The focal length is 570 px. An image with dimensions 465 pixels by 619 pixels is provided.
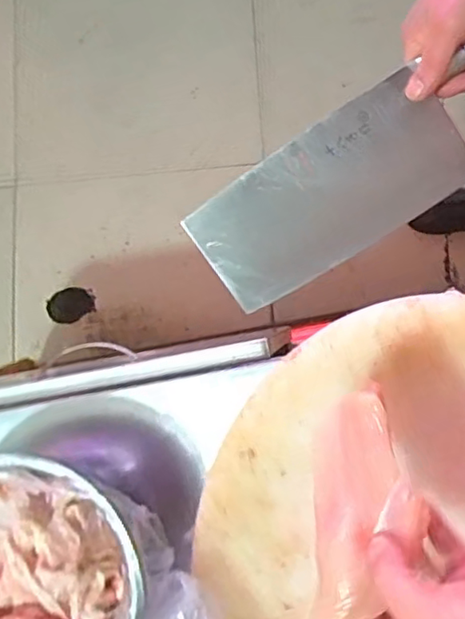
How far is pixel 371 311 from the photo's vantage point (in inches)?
18.77

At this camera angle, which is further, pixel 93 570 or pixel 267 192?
pixel 93 570

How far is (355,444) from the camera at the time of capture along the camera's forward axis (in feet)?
1.253

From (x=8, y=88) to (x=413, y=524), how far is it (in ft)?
4.933

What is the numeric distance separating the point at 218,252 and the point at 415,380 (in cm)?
19.1

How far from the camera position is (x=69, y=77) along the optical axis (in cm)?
143.1

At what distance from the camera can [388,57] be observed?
1273 millimetres

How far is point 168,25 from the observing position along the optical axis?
1.396 m

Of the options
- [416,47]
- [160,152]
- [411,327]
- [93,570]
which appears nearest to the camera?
[416,47]

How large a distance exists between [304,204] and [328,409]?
17.3 centimetres

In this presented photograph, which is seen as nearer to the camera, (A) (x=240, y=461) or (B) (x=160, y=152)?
(A) (x=240, y=461)

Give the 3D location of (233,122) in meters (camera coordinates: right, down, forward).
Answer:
(0.003, -0.472, 1.385)

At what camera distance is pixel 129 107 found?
4.654 feet

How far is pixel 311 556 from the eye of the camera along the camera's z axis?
0.502 meters

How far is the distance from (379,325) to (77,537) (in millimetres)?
279

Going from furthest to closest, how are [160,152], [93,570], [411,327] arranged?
[160,152] → [93,570] → [411,327]

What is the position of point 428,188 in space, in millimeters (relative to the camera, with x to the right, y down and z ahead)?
(153, -94, 415)

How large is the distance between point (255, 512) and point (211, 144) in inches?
40.72

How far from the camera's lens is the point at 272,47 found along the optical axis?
4.448ft

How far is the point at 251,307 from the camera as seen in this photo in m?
0.462

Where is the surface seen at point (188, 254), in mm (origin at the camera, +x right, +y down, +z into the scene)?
(-92, -140, 1355)

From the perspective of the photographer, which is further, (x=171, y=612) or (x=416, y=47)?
(x=171, y=612)

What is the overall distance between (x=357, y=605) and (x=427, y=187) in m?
0.275
